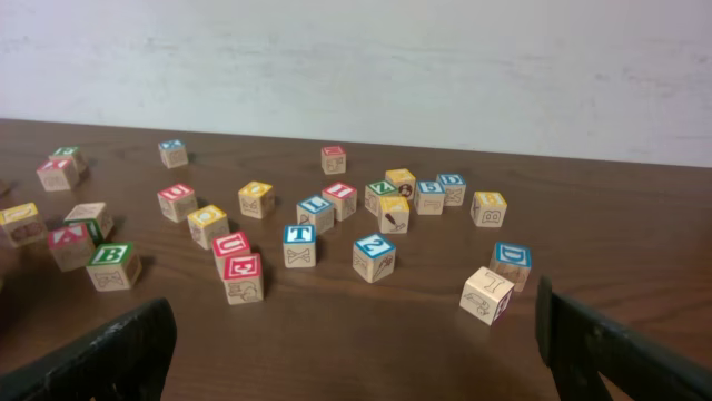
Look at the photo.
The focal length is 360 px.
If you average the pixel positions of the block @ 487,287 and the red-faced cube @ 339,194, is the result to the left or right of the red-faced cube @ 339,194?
right

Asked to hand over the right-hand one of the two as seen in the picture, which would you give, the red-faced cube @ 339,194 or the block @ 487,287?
the block

